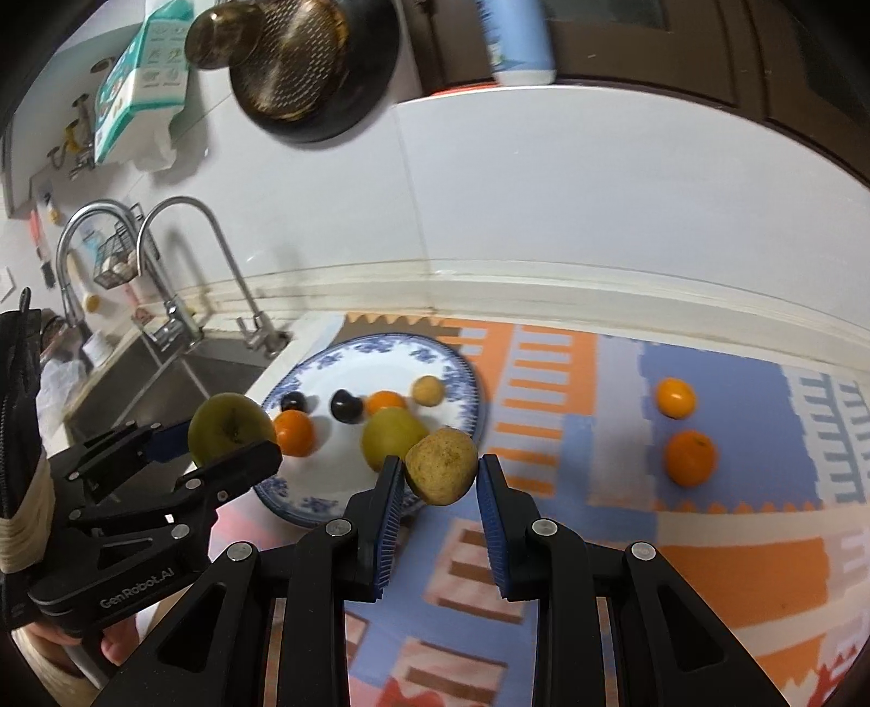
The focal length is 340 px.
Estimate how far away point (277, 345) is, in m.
0.430
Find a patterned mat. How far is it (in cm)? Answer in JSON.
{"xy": [611, 524], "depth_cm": 18.2}
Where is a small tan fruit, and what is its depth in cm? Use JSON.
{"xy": [428, 389], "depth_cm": 27.5}
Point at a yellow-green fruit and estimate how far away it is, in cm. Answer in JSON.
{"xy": [393, 437], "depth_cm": 21.6}
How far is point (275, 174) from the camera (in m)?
0.338
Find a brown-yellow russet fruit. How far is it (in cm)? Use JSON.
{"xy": [441, 465], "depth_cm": 11.1}
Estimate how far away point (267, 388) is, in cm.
35.3
